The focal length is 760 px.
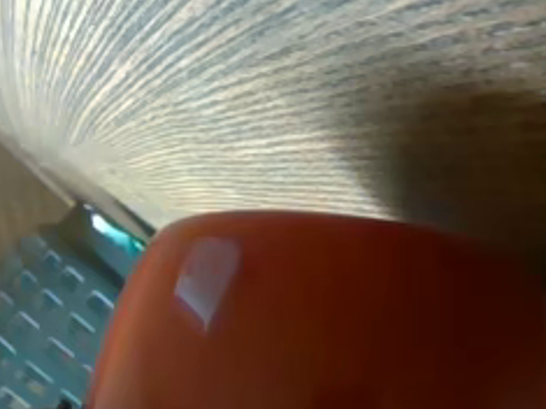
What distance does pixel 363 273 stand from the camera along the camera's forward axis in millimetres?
80

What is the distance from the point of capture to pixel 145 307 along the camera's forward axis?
8.6cm

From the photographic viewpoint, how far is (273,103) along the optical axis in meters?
0.119

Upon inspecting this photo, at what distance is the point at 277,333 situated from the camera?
0.077 metres

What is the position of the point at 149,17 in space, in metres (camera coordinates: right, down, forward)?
(-0.020, -0.031, 0.126)

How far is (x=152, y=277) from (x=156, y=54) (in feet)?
0.219

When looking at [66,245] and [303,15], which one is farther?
[66,245]

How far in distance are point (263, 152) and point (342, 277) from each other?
0.070 m

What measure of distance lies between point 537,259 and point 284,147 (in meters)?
0.052

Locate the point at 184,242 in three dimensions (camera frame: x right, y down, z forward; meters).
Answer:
(-0.010, 0.004, 0.088)

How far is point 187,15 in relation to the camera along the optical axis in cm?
11.2

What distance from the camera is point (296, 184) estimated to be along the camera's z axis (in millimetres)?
149

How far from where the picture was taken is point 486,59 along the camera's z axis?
0.066 meters

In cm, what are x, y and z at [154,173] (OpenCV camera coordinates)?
(-4.1, -1.1, 26.6)

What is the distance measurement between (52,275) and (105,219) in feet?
0.196

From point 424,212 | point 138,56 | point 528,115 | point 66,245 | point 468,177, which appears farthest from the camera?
point 66,245

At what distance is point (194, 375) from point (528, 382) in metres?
0.036

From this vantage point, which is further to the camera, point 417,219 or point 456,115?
point 417,219

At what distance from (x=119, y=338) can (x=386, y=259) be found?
0.032 metres

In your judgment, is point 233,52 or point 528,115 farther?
point 233,52

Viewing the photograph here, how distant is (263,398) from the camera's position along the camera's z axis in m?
0.075

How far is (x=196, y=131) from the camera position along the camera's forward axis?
171 millimetres

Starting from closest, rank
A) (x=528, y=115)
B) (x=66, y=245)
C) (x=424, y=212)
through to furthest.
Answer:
(x=528, y=115)
(x=424, y=212)
(x=66, y=245)
